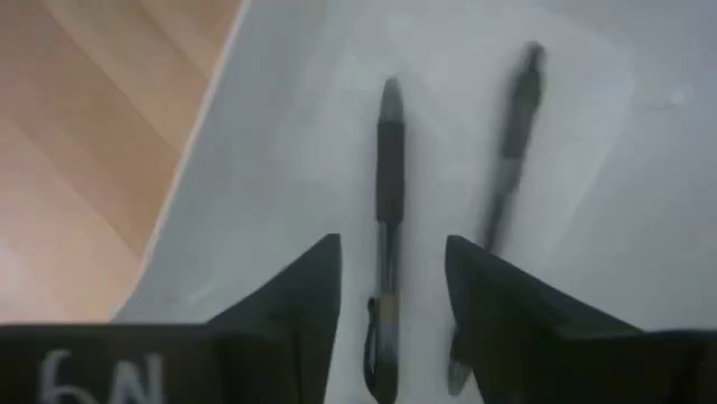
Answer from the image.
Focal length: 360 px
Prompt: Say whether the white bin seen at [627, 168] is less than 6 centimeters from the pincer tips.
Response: no

